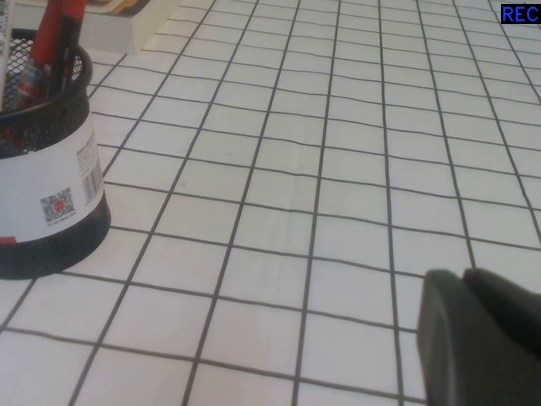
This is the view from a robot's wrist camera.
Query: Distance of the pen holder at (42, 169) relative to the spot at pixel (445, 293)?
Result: 196 mm.
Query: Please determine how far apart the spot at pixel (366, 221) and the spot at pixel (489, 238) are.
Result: 76 mm.
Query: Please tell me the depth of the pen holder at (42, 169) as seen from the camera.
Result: 237 mm.
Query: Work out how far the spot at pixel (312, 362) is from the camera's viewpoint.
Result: 245 mm.
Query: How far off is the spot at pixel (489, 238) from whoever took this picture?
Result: 321 mm.
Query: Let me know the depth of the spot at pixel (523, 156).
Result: 394 mm.
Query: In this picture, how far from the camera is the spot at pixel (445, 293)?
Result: 101 mm.
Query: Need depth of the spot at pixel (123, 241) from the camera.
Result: 297 mm.
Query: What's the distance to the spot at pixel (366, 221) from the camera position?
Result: 325 mm.
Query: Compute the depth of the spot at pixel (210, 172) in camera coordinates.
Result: 352 mm.
